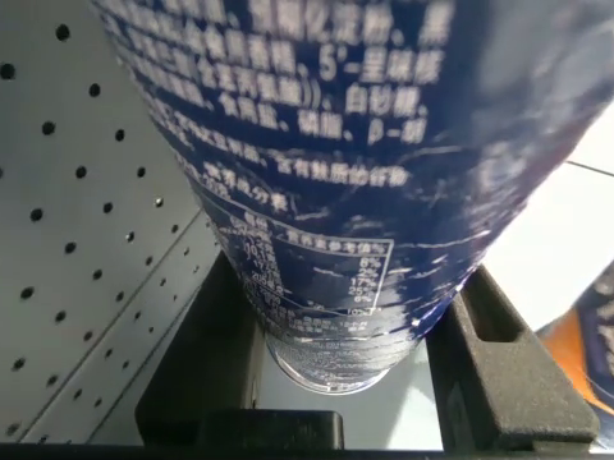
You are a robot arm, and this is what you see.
Please compare the spot at pixel (577,180) and the spot at pixel (19,68) and say which is nearer to the camera.
Answer: spot at pixel (19,68)
Say the depth of the spot at pixel (366,415). (in cm) Number only.
Answer: 24.4
I need the depth offset of the spot at pixel (549,300) relative to the spot at pixel (161,157), please. (in cm) Number only.
Answer: 7.7
Please report the distance between the lens and the spot at pixel (69,268). (in cm) Number only.
Answer: 18.2
